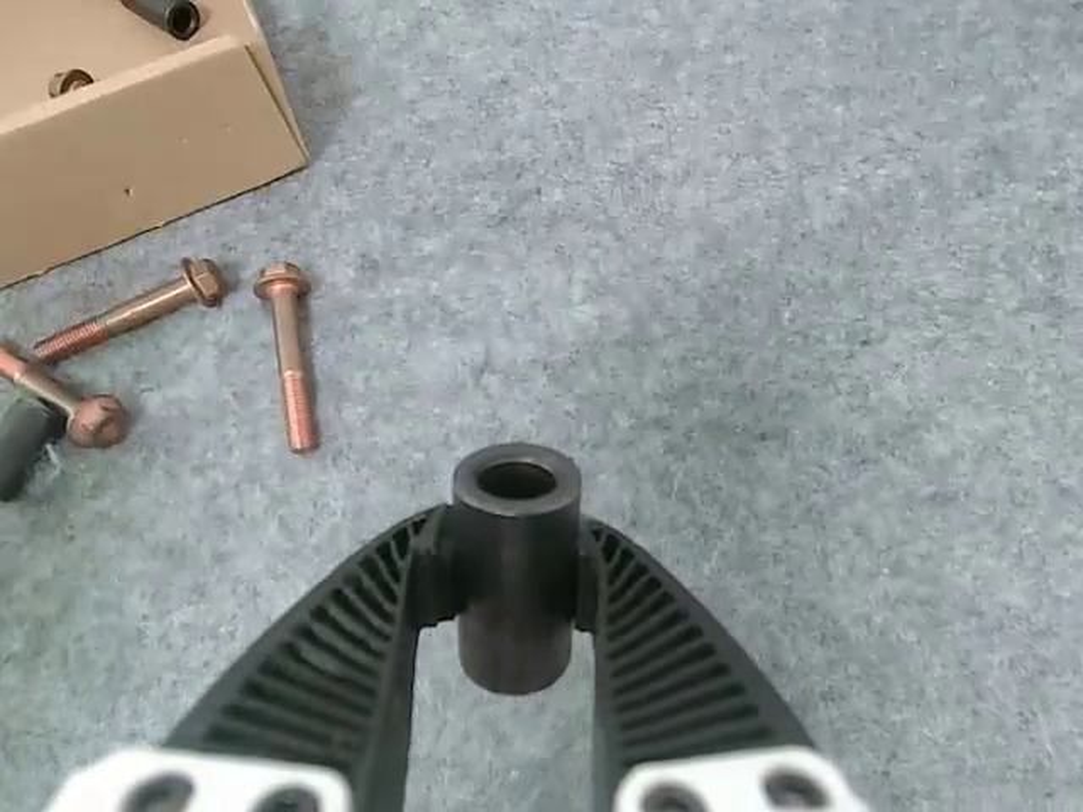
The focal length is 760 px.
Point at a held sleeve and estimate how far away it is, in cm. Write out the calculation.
Location: (516, 636)
Endpoints: (508, 694), (514, 444)
Apparent size = √((514 − 508)² + (694 − 444)²) = 250 px
Physical size ≈ 4.3 cm
Distance from the camera = focal length × physical size ÷ apparent size = 760 × 4.3 ÷ 250 = 13.1 cm
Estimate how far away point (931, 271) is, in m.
0.296
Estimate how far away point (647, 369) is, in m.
0.286
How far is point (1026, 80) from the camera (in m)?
0.328
